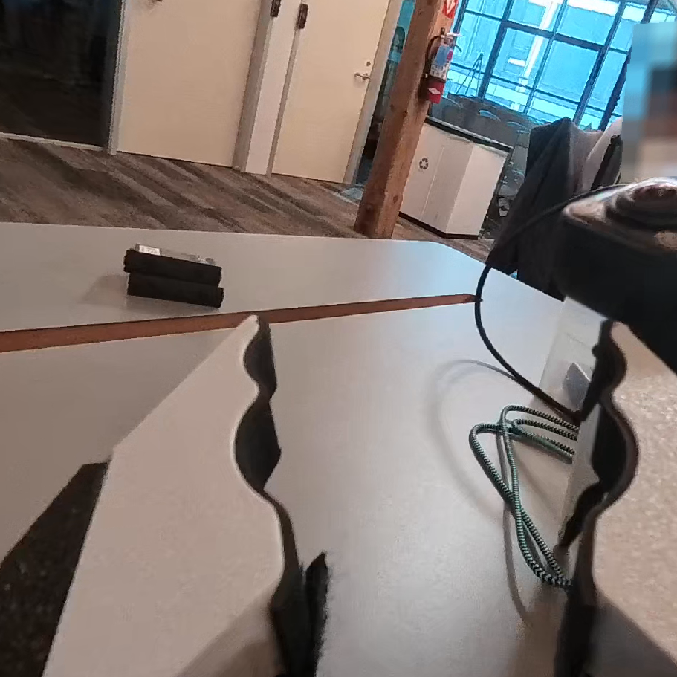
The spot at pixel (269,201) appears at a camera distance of 160 in.
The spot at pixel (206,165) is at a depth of 178 in.
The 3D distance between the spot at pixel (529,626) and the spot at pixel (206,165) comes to 181 in.
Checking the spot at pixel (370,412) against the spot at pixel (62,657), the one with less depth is the spot at pixel (62,657).
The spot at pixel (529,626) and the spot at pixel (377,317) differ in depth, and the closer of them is the spot at pixel (529,626).
